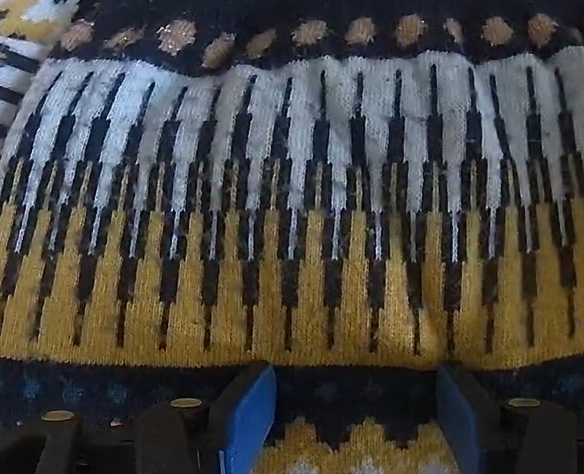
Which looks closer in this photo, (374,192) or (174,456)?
(174,456)

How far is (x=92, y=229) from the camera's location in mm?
154

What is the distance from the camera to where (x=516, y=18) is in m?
0.169

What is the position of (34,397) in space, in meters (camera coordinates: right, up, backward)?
(-0.067, -0.040, -0.136)

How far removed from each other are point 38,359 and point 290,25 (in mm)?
121

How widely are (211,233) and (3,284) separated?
60 mm

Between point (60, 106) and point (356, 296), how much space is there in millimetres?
101

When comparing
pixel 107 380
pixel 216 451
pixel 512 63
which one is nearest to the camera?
pixel 216 451

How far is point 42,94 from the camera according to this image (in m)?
0.162

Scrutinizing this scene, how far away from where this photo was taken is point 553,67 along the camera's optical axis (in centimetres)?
15.9

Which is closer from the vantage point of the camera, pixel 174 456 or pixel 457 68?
pixel 174 456

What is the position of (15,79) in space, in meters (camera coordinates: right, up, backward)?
(-0.093, 0.051, -0.173)

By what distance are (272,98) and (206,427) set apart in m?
0.099

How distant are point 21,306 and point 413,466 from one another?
10.8 cm

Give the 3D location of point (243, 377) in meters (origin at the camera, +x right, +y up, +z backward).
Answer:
(-0.011, -0.029, -0.121)

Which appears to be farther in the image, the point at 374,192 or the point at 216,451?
the point at 374,192

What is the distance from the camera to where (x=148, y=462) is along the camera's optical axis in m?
0.080

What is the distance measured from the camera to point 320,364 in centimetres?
13.8

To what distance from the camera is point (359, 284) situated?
144mm

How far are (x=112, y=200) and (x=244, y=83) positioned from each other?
0.051 meters

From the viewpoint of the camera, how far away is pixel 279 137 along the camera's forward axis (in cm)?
16.1

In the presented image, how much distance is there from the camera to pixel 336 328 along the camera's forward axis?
0.141 m

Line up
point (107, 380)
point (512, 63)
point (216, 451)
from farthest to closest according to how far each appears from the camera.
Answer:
point (512, 63) > point (107, 380) > point (216, 451)
